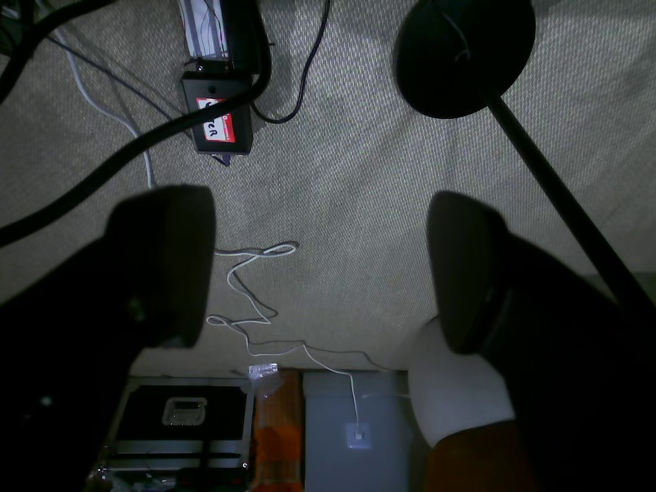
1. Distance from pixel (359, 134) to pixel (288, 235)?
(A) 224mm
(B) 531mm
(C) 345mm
(C) 345mm
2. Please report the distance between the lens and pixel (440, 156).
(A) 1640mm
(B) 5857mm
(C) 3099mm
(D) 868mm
(D) 868mm
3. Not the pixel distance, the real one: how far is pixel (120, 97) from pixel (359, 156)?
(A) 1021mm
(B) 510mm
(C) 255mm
(B) 510mm
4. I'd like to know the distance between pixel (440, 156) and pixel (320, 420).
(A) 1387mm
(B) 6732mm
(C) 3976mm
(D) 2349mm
(A) 1387mm
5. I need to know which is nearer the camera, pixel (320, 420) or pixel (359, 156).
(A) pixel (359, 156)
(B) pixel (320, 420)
(A) pixel (359, 156)
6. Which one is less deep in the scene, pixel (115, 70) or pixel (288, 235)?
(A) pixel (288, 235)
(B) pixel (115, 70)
(B) pixel (115, 70)
